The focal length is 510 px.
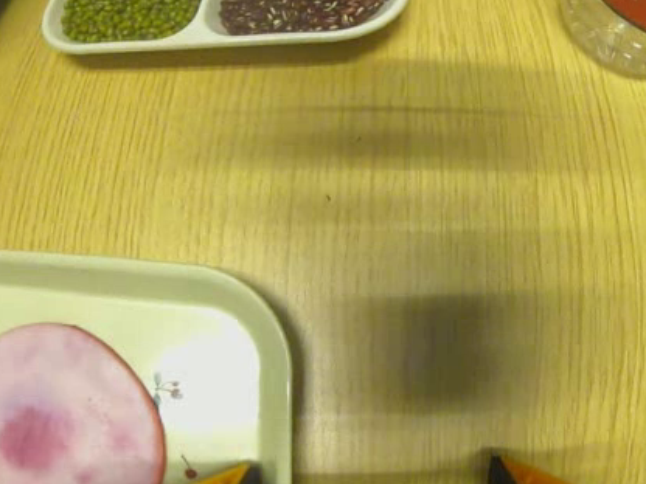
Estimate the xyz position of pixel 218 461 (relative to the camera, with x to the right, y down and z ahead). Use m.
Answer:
(-0.033, 0.075, 0.137)

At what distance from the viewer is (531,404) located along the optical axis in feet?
0.457

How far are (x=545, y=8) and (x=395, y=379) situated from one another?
187 mm

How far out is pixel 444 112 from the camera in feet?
0.551

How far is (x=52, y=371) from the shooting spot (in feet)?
0.463

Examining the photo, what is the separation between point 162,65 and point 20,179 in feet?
0.246

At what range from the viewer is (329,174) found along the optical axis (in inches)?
6.41

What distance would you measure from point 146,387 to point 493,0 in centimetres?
21.7

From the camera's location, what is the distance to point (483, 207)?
0.517 feet

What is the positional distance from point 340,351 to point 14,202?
0.140 m

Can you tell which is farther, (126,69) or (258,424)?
(126,69)

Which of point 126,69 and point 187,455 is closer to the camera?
point 187,455

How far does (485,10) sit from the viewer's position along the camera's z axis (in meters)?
0.182

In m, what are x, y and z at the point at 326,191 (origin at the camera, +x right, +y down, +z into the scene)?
(0.001, -0.019, 0.161)

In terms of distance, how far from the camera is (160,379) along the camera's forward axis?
144 mm

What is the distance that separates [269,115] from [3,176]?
0.113 m

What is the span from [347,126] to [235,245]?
6.0cm

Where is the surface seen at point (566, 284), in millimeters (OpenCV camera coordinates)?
(80, 15, 149)

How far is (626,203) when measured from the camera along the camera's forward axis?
0.513 ft

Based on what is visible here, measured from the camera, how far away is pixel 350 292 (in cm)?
15.2
